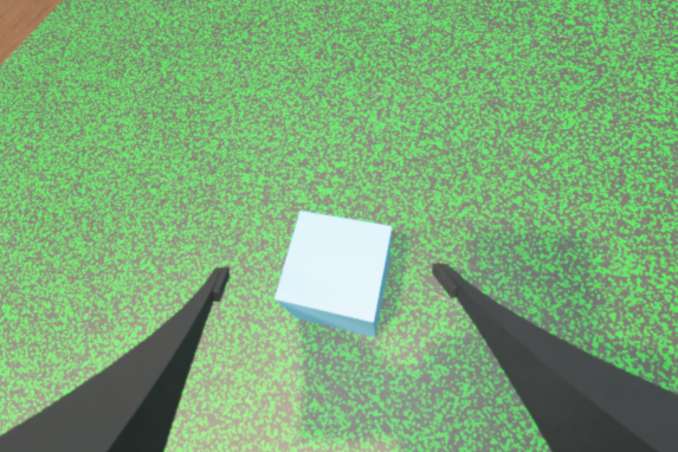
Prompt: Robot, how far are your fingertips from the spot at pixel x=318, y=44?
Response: Something like 6.7 in.

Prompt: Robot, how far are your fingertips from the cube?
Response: Something like 0.3 in.

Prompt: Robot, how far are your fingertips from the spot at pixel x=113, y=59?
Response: Something like 9.5 in.

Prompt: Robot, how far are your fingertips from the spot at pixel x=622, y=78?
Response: Something like 7.4 in.

